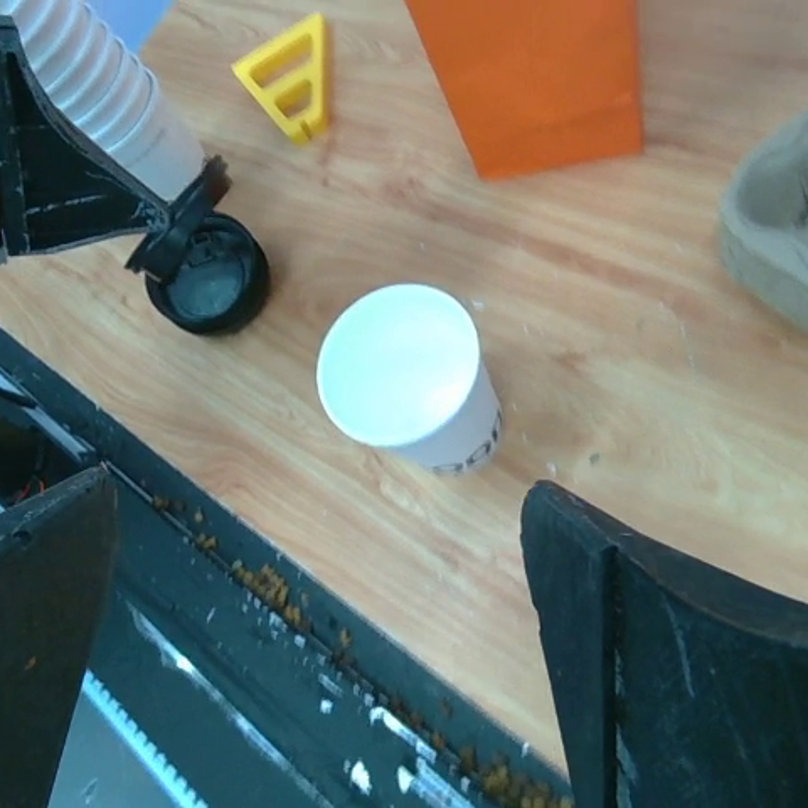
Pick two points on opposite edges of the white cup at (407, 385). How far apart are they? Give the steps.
True span ~ 8.4 cm
Opposite edges: (325, 411), (483, 362)
Span in pixels = sqrt((483 - 325)**2 + (411 - 362)**2) = 165 px
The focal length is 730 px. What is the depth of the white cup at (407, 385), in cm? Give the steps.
Depth = focal length * true span / span in pixels = 730 * 8.4 / 165 = 37.2 cm
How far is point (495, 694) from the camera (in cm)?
40.0
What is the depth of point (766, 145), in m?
0.36
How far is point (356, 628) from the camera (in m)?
0.46
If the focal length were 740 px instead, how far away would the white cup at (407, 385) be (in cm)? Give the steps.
Depth = focal length * true span / span in pixels = 740 * 8.4 / 165 = 37.7 cm
